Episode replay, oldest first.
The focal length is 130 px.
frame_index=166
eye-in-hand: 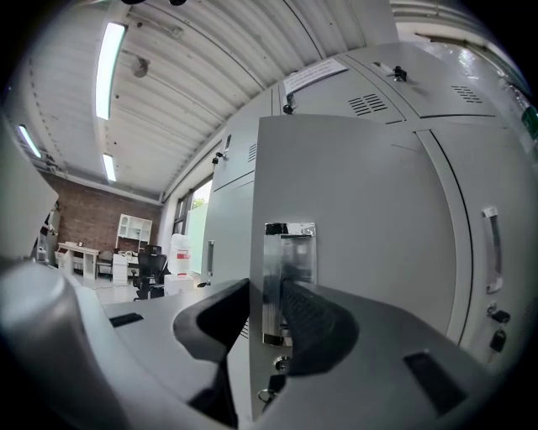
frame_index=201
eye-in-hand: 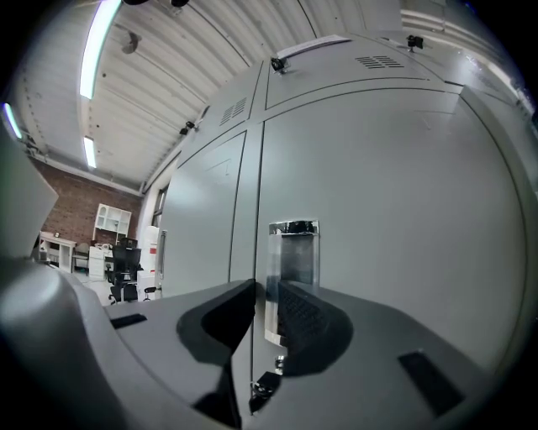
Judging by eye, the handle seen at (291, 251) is 10.8 cm from the camera.
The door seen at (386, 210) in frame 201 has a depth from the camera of 6.7 cm.
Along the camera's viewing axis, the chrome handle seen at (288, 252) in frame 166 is 10.5 cm out.
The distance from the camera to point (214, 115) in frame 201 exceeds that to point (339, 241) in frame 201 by 19.0 cm.
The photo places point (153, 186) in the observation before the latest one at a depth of 282.9 cm.
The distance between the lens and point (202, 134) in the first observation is 166.4 cm.
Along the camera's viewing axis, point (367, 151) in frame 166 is 11.6 cm out.
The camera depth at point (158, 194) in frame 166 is 328.3 cm.
